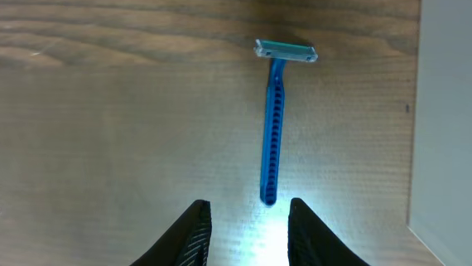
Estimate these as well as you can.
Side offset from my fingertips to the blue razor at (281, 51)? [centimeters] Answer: Probably 2.5 centimeters to the right.
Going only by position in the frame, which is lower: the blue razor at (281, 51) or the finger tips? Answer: In the frame, the finger tips appear lower than the blue razor at (281, 51).
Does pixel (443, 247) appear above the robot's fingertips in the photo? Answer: No.
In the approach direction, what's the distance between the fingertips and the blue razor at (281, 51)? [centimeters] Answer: Approximately 9.9 centimeters.
